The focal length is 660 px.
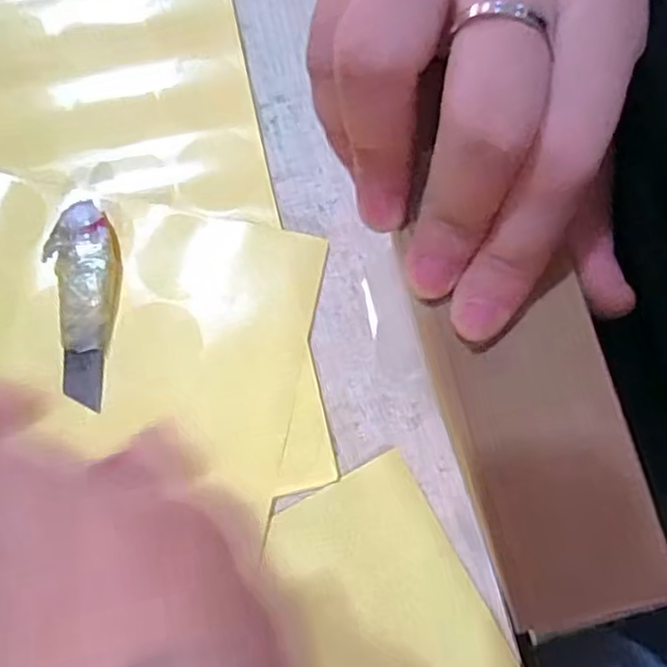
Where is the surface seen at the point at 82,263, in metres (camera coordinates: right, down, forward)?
(-0.121, -0.034, 0.317)

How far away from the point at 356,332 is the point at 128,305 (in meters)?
0.11

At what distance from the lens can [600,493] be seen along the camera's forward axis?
6.44 inches

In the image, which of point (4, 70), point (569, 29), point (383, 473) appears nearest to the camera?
point (569, 29)

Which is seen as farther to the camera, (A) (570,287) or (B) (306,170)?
(B) (306,170)

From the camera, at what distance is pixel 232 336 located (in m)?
0.32

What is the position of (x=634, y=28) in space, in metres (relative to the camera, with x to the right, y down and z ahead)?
(0.065, -0.066, 0.142)

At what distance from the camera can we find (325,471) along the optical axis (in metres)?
0.31

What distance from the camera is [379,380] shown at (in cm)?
31.8

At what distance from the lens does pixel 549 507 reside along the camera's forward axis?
0.17 m

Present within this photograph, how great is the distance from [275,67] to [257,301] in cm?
12.9

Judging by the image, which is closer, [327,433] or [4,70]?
[327,433]

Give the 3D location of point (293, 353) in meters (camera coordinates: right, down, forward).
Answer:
(-0.020, 0.010, 0.321)

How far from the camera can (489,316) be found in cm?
16.5

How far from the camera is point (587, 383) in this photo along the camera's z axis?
16.6 centimetres

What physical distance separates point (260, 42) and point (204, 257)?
4.84 inches

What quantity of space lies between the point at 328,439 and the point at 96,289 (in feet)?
0.43

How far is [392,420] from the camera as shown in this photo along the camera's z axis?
0.32 meters

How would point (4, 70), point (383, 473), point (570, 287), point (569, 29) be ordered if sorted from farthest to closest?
point (4, 70), point (383, 473), point (570, 287), point (569, 29)

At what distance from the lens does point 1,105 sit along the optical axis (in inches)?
13.57

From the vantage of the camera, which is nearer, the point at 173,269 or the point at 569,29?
the point at 569,29

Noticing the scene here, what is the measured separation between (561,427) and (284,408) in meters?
0.17

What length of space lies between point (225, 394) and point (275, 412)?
0.03 meters
